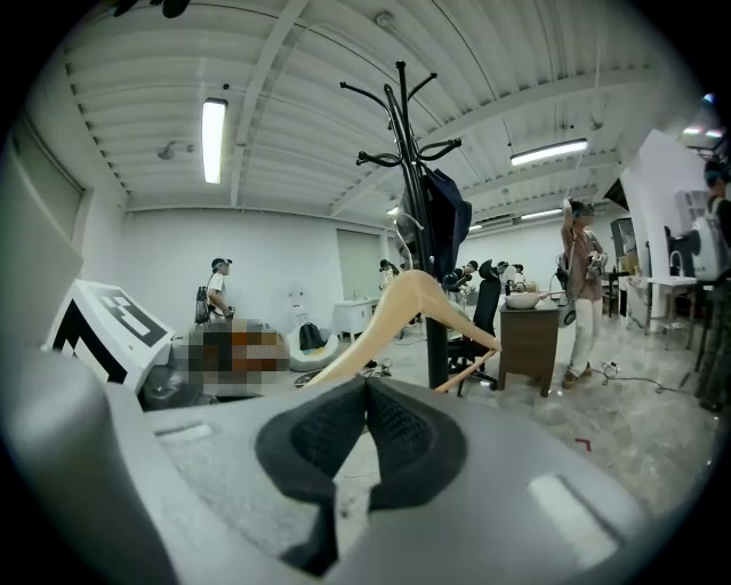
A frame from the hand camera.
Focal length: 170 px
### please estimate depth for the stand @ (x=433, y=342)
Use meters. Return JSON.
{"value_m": 0.40}

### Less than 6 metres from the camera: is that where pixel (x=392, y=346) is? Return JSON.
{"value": true}

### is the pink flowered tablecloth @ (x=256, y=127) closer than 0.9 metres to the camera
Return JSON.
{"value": null}

